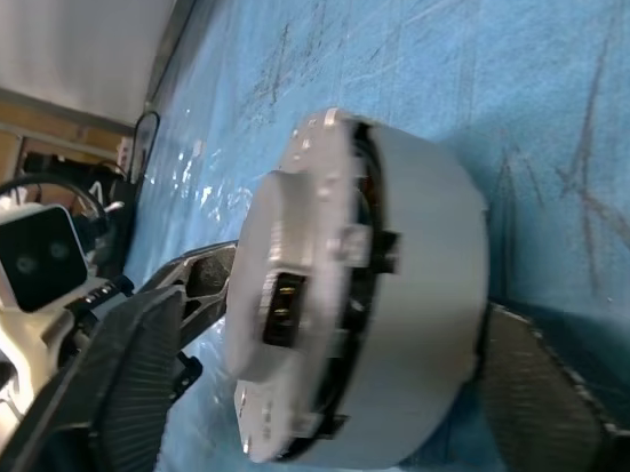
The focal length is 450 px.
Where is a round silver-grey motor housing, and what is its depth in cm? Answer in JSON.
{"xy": [360, 273], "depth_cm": 8.2}
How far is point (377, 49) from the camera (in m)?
0.180
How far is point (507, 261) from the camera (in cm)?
10.5
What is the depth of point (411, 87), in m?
0.154
